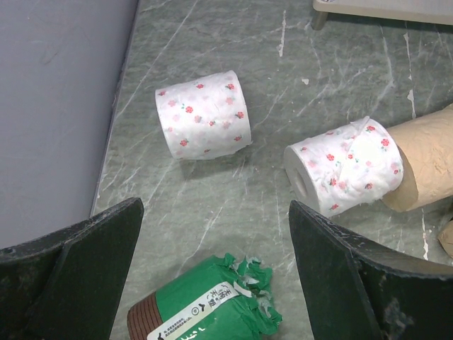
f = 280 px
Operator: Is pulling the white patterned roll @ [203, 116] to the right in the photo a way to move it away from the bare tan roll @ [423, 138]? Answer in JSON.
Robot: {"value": "no"}
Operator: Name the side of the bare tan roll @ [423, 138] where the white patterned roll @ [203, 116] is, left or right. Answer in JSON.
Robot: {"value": "left"}
